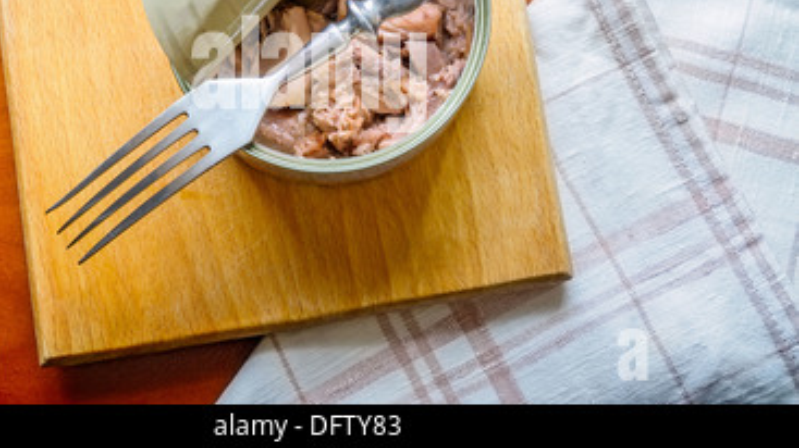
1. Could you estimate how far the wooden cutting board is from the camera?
About 48.7 cm from the camera.
